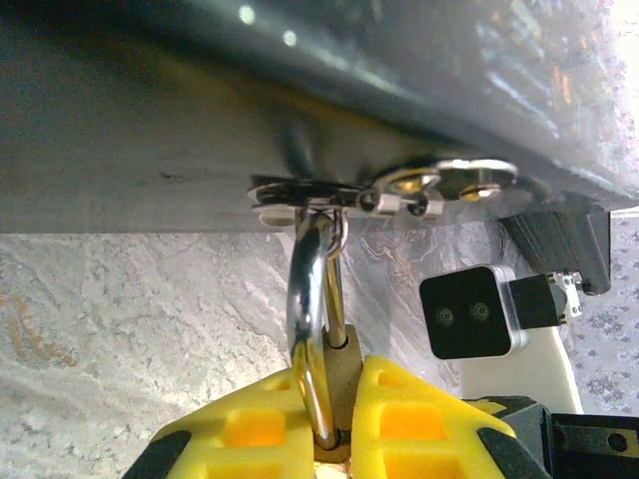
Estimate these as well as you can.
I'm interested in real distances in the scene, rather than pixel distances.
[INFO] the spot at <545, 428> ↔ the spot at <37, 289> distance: 6.2 inches.
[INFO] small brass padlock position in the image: <346, 370>
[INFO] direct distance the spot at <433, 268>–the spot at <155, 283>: 8.0 inches.
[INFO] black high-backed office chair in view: No.
